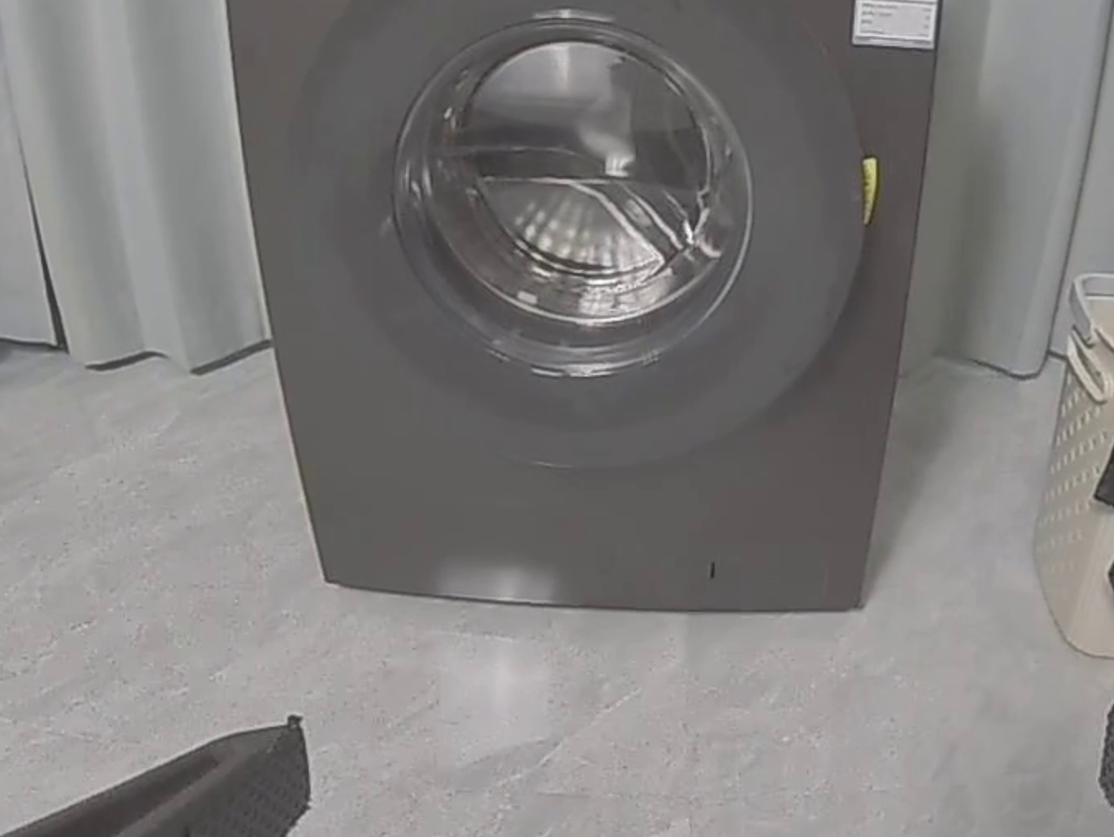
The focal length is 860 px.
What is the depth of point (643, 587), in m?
0.864
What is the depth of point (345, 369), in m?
0.768
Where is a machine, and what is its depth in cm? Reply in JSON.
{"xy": [584, 12], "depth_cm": 63.1}
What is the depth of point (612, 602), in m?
0.874
